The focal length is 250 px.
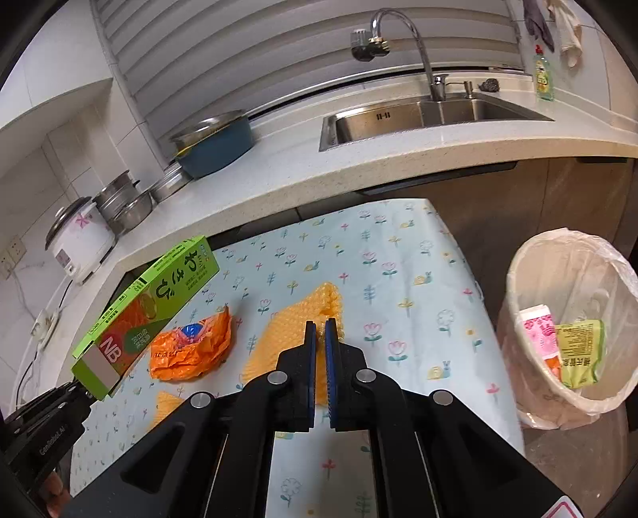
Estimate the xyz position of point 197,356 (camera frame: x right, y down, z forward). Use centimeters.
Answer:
(-14.0, 10.1, 24.5)

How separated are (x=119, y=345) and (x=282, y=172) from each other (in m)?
0.376

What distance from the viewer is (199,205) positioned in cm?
47.5

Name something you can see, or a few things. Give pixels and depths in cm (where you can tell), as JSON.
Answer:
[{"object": "trash bin", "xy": [518, 339], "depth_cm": 17.3}, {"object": "orange foam net", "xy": [295, 335]}]

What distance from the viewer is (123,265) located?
496mm

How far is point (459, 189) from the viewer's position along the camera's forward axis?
0.360 meters

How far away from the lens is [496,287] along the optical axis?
53.0cm

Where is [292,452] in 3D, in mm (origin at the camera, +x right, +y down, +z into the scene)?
(-22, 149, 158)

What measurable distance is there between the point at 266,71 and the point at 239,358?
3.053 feet

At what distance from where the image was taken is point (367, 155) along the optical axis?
0.348 meters

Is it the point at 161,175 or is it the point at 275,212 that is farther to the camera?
the point at 161,175

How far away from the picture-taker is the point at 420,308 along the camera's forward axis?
21.6 cm

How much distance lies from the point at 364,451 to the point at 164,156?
125.7 centimetres

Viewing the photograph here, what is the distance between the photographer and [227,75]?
0.672 meters

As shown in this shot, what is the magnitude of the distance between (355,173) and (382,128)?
0.513 meters

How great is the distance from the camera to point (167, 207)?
62.5 centimetres

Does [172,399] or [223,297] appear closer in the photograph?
[172,399]

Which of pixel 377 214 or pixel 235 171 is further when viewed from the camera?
pixel 235 171
